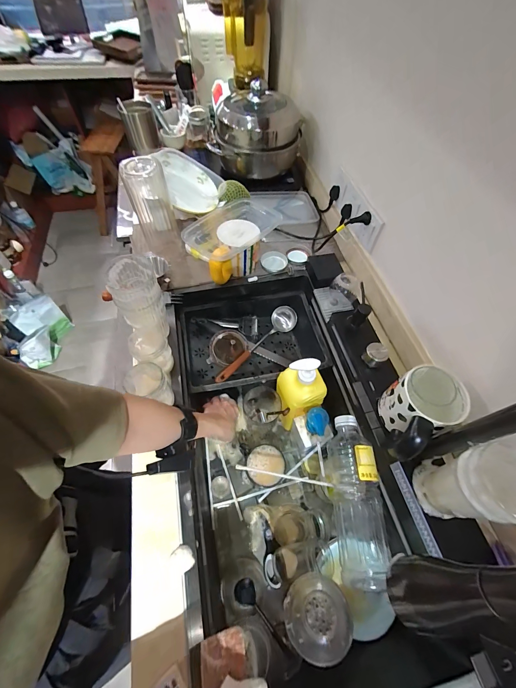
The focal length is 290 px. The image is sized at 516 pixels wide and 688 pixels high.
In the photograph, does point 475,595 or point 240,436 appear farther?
point 240,436

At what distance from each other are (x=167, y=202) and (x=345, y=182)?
43.3 cm

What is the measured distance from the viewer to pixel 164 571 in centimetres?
41.4

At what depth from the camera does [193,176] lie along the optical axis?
726 millimetres

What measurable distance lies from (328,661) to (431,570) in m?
0.235

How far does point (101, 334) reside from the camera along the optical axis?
1.594 metres

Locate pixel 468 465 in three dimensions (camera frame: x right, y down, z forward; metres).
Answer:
(0.257, 0.149, 0.348)

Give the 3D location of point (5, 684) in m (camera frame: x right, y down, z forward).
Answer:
(-0.200, 0.270, 0.226)

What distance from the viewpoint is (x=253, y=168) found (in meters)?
0.818

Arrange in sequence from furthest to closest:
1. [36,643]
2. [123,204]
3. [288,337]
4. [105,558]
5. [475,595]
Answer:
[123,204], [288,337], [105,558], [36,643], [475,595]

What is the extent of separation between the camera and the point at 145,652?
0.377m

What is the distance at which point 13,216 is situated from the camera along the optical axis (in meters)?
1.589

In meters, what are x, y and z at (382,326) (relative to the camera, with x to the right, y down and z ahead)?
(0.271, -0.039, 0.621)

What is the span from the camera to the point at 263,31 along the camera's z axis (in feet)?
2.897

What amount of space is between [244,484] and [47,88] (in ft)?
7.429

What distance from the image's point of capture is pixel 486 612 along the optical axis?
0.191m

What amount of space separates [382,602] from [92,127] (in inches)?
99.94

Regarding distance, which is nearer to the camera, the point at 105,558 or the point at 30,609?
the point at 30,609

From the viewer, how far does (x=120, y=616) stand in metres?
0.425

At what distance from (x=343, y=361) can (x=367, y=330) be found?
8.8 cm

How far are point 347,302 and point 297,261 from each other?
170 millimetres

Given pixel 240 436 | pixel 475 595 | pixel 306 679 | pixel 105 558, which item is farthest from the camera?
pixel 240 436

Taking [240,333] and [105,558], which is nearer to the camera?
[105,558]
